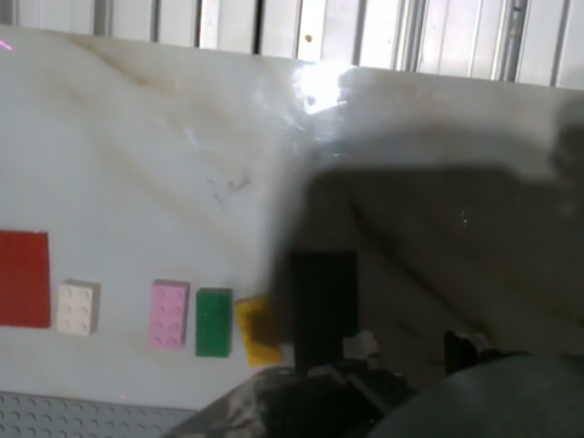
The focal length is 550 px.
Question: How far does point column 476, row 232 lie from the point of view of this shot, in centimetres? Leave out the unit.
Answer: 26.0

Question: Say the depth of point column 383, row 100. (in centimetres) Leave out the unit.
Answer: 25.2

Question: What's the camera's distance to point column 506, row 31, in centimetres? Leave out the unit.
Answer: 24.5

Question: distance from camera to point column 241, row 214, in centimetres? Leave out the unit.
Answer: 26.4

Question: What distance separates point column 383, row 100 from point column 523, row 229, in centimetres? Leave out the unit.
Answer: 9.1

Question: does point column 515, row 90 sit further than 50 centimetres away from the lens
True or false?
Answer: False.

